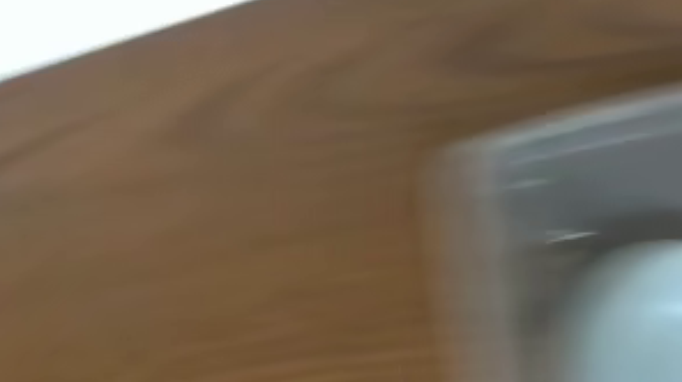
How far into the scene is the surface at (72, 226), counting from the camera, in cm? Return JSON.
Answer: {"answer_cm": 53}
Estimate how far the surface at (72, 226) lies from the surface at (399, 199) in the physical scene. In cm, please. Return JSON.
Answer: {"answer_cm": 23}
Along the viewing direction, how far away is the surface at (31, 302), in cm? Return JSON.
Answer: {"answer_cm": 51}
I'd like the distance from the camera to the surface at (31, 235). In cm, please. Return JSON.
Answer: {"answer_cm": 54}
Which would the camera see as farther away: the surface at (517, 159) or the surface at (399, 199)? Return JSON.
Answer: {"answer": "surface at (399, 199)"}
